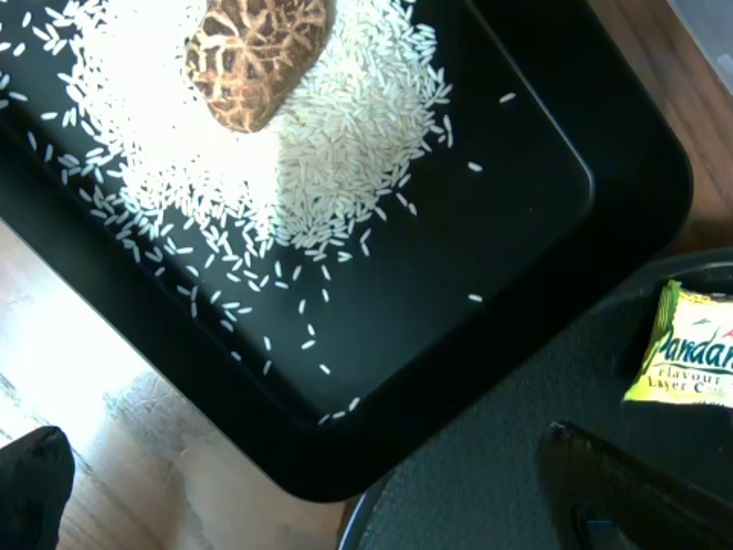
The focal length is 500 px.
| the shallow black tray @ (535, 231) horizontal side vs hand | right |
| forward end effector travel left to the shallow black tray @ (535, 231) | 13 cm |
